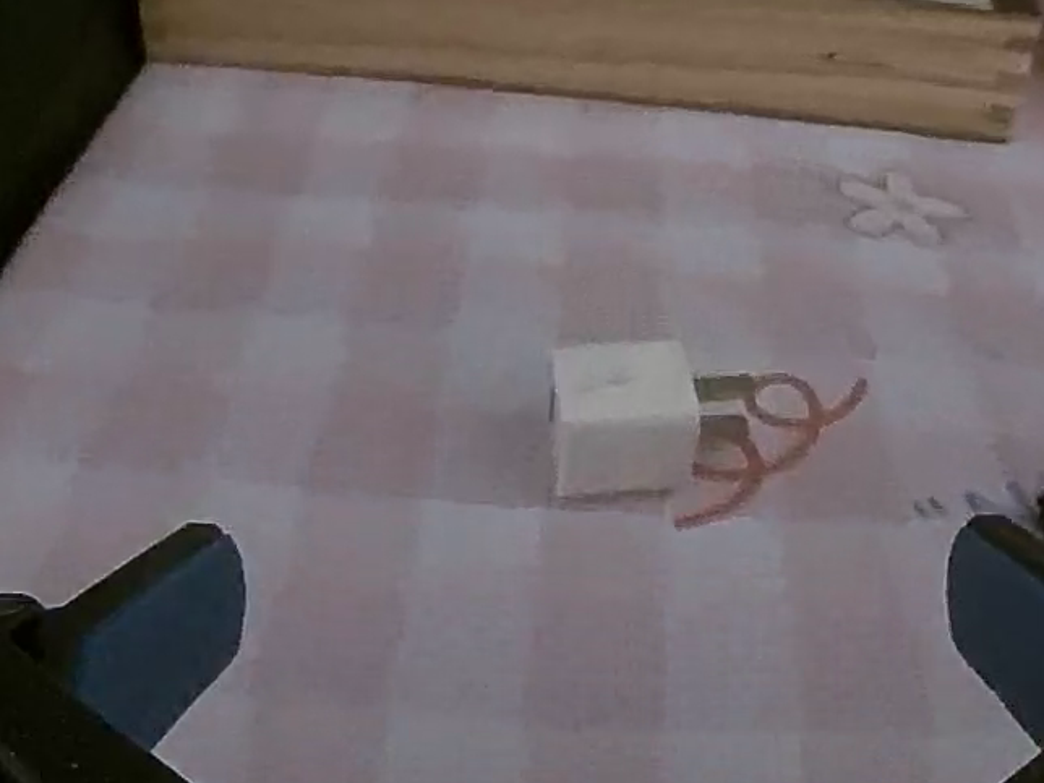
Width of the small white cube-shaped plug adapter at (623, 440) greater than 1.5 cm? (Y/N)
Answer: Y
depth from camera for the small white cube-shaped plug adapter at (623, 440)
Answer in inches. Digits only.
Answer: 9.6
